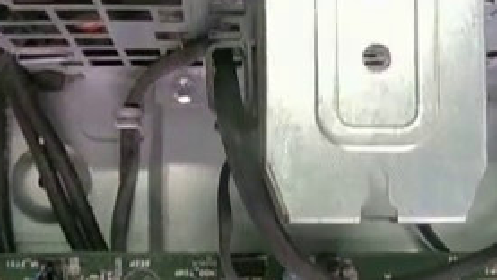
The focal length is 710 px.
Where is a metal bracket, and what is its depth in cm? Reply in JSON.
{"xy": [374, 22], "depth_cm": 15.6}
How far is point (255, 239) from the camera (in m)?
0.25
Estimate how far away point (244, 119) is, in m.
0.17
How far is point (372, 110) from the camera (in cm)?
15.5
